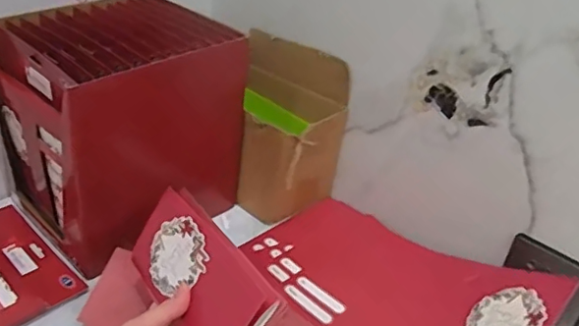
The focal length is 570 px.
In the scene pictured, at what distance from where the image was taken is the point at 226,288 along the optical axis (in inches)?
18.35

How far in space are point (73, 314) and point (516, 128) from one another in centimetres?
49.0

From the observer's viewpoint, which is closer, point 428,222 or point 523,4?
point 523,4

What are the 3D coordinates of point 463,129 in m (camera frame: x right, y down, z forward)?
(0.186, -0.037, 0.646)

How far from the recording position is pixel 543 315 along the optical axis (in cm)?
52.1

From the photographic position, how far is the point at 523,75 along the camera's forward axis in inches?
23.09

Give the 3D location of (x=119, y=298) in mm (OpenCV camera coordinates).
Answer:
(-175, 139, 564)

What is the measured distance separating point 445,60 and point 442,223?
193 mm

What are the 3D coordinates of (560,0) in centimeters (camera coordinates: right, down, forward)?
(24.1, -14.7, 54.9)

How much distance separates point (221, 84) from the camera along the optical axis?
70.5 centimetres

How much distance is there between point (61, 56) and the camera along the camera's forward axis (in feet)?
1.86

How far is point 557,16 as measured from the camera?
55.5 cm

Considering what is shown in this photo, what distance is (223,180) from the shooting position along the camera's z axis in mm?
800

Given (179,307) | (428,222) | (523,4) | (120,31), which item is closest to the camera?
(179,307)

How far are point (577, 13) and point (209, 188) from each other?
47.6 centimetres

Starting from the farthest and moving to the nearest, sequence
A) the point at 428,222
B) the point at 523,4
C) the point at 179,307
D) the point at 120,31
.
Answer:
the point at 428,222, the point at 120,31, the point at 523,4, the point at 179,307

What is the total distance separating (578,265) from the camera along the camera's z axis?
24.10 inches

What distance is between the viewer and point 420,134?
68.1 centimetres

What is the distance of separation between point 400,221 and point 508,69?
23.5cm

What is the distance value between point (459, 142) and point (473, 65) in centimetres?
8.8

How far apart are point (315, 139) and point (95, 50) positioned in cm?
27.2

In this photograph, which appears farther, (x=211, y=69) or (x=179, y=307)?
(x=211, y=69)

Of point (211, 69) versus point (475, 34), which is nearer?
point (475, 34)
